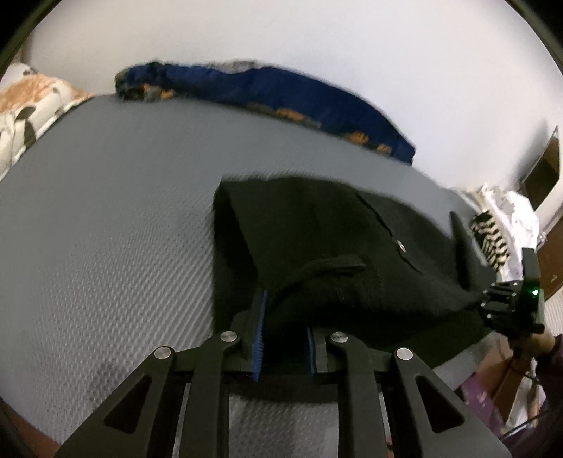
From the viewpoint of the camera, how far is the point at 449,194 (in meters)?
0.740

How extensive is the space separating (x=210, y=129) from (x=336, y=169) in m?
0.223

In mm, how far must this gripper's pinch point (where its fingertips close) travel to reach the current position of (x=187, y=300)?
73

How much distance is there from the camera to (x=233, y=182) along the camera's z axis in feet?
0.620

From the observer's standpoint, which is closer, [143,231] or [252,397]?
[252,397]

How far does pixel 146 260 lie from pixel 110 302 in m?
0.048

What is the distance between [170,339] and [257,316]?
0.085 m

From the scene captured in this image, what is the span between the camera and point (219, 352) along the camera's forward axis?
0.063 meters

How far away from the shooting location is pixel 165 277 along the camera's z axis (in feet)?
0.486

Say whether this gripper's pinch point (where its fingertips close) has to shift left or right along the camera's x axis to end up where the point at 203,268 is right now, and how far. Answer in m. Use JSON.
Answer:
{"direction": "left", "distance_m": 0.064}

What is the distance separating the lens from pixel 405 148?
1.744 ft

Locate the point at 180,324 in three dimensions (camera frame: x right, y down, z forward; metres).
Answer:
(-0.073, 0.062, 0.131)

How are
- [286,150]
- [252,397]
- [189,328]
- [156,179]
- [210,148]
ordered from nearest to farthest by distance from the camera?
[252,397] → [189,328] → [156,179] → [210,148] → [286,150]

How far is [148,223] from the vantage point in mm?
171

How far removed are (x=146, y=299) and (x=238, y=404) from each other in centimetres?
9.9

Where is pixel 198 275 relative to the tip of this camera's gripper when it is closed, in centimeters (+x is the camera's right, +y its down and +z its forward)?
(-6.7, -0.4, 2.9)

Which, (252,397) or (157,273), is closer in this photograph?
(252,397)

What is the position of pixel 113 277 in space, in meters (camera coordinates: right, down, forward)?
(-0.134, 0.032, 0.129)

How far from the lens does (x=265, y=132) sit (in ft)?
1.155

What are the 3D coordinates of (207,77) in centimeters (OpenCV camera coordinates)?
(-15.1, -31.5, 32.0)

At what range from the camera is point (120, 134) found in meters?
0.229

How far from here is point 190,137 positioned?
273 millimetres

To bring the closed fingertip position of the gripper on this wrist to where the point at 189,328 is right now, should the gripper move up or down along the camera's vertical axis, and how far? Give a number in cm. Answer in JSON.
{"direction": "down", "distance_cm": 3.0}

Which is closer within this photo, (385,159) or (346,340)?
(346,340)

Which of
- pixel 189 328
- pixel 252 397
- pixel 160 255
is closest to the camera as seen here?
pixel 252 397

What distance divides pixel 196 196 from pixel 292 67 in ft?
1.426

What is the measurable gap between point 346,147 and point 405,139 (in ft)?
0.823
